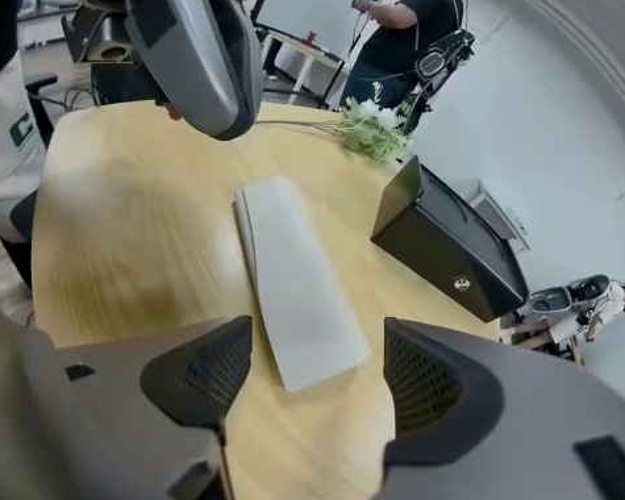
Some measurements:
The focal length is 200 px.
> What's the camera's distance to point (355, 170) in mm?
327 millimetres.
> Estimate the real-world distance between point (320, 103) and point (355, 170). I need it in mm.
2435 millimetres.
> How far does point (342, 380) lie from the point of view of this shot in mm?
145 millimetres.
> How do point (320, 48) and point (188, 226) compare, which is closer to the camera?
Point (188, 226).
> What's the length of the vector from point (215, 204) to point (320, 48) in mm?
1843 millimetres.
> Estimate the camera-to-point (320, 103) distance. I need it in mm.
2087 millimetres.
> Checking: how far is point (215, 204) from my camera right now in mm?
176 millimetres.
